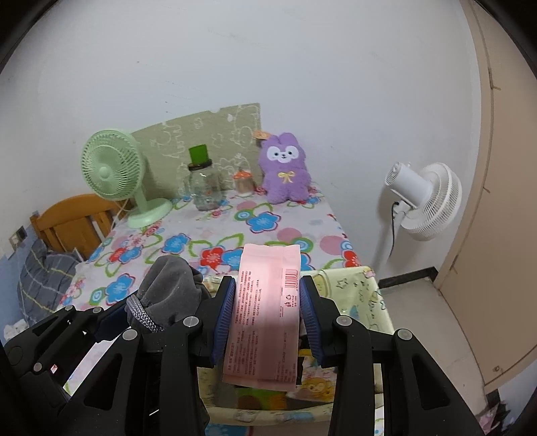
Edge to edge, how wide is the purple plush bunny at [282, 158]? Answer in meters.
approximately 0.121 m
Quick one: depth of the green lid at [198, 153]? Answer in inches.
approximately 20.1 in
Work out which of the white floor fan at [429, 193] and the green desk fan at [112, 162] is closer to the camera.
the green desk fan
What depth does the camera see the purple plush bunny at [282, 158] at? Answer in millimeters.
approximately 551 mm
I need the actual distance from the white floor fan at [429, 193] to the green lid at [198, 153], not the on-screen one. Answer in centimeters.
approximately 71.1 cm
